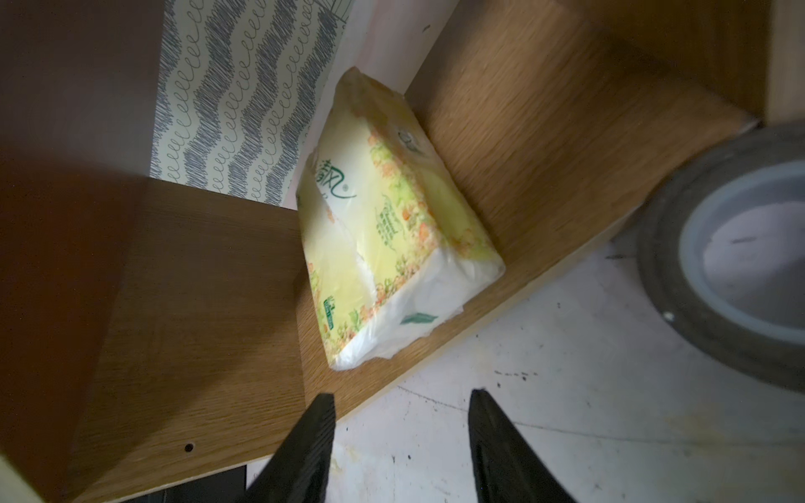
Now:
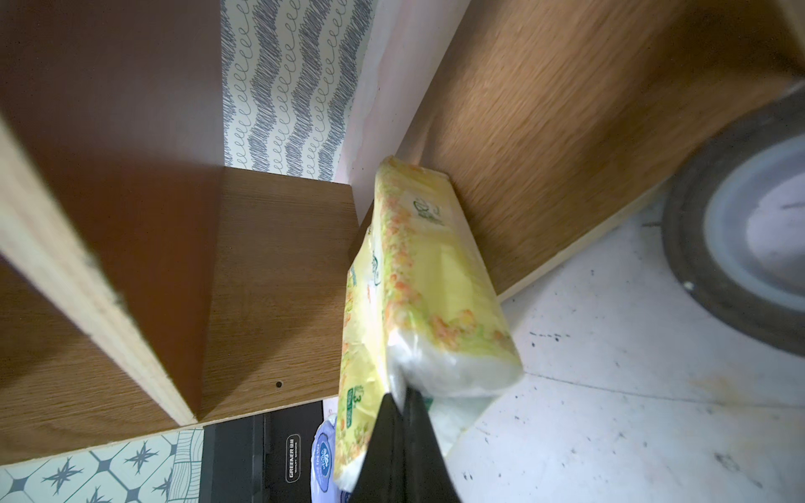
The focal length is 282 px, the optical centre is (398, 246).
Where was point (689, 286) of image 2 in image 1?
[670, 316]
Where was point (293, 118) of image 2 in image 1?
[241, 137]
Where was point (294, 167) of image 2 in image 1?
[237, 189]
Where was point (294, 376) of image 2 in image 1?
[212, 435]
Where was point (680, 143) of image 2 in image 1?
[645, 176]
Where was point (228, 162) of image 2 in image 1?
[155, 175]
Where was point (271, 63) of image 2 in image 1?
[221, 77]
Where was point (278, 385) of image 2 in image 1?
[188, 449]
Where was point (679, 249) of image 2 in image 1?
[656, 278]
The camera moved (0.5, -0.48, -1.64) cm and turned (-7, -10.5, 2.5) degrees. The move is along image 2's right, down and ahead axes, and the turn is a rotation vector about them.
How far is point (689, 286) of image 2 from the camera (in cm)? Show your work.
Same point in image 1: (670, 316)
Lens distortion: small
With the camera's turn undone = (670, 316) rotated by (7, 10.5, -2.5) degrees = (787, 277)
Parallax in x = 787 - 689 = 98 px
Pixels from centre = 787 - 398 = 389 px
Depth = (focal length * move right - pixels from centre * move ahead) / parallax = (282 * 0.5 - 389 * (-1.64)) / 98 = (141 - (-637.96)) / 98 = 778.96 / 98 = 7.9 cm
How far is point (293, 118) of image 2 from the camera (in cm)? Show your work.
Same point in image 1: (241, 137)
Lens distortion: small, but non-square pixels can throw off triangulation
Depth: about 45.6 cm
